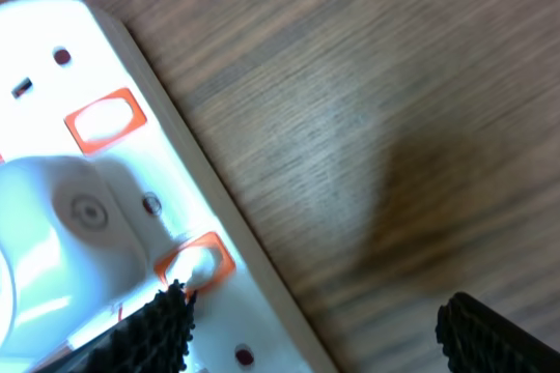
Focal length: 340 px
The distance between the camera and the orange-framed switch seen at 193,263 comes out to 10.5 centimetres.
The distance between the camera and the white plug seen at 67,224 comes out to 7.5 centimetres.
Measured sideways from the fingers, the position of the white plug seen at 67,224 is 5.8 centimetres left.
The horizontal offset in the image from the tool tip to the orange-framed switch seen at 193,263 is 4.1 centimetres left.
